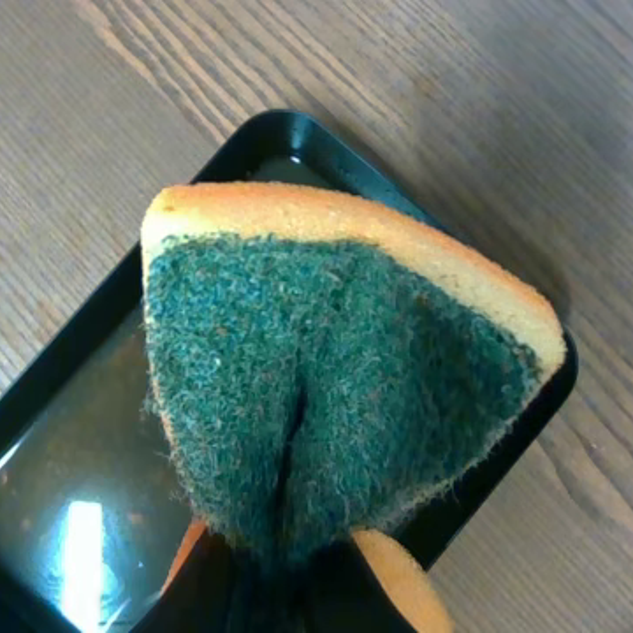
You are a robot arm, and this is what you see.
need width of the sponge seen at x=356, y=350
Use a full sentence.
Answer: The span of the sponge seen at x=356, y=350 from edge to edge is 5.1 centimeters.
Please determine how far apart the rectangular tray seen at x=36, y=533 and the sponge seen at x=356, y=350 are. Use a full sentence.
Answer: Measured point to point, the rectangular tray seen at x=36, y=533 and the sponge seen at x=356, y=350 are 26.5 centimeters apart.
